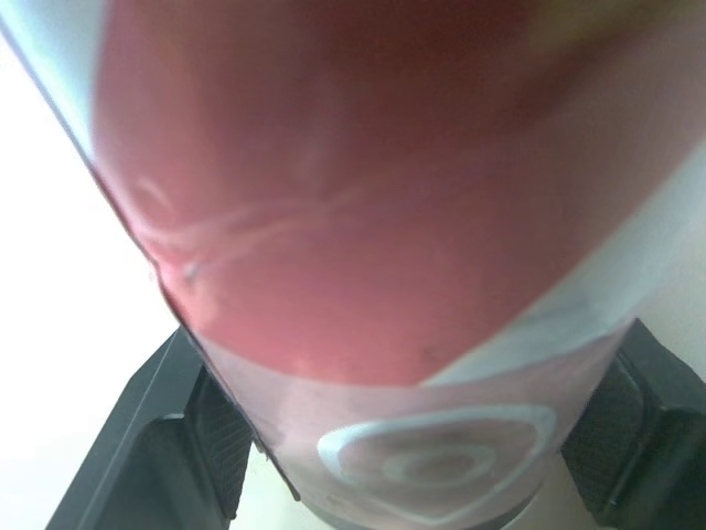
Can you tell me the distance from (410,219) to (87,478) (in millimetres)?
53

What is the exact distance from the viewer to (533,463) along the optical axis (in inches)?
2.57

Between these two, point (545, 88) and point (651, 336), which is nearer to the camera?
point (545, 88)

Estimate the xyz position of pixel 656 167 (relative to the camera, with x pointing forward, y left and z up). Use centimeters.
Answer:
(6.8, -4.8, 1.6)

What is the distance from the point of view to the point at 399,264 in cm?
4.9

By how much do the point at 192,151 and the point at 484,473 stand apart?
5.7 centimetres

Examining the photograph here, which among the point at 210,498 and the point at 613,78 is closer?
the point at 613,78

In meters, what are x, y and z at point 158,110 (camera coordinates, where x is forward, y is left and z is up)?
(0.046, 0.021, 0.016)

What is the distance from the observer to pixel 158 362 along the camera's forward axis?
6.7cm

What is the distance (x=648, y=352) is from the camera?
6.3 cm

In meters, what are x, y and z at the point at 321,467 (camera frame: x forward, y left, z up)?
(0.061, 0.005, -0.029)

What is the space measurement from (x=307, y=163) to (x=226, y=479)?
0.053 metres

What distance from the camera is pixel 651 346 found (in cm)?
6.4

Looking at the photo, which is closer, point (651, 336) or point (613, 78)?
point (613, 78)

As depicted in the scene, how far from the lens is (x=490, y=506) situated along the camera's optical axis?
67 millimetres

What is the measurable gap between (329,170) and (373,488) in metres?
0.045

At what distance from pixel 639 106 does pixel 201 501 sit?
80mm

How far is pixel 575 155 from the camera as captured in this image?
1.87 inches

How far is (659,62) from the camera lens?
47mm

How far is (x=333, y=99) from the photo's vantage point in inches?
1.66
